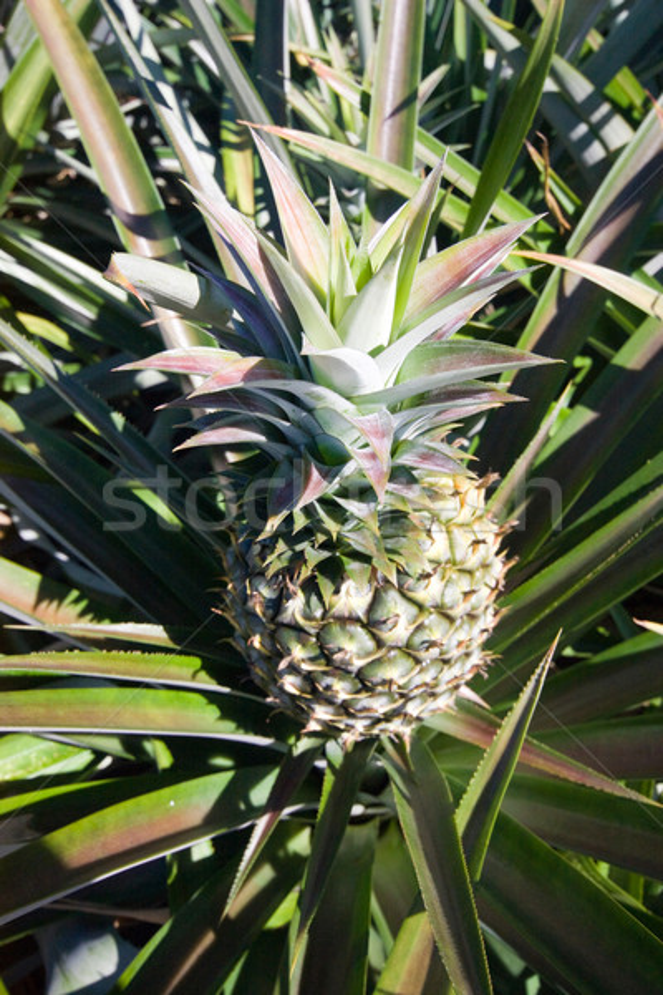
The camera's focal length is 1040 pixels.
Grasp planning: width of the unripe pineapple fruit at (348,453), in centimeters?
13.9 centimeters
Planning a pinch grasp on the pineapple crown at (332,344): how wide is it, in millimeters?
172 millimeters
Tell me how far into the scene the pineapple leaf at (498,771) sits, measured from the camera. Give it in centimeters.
41.9 centimeters
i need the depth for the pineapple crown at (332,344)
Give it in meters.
0.417 meters
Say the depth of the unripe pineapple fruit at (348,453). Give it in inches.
17.5 inches
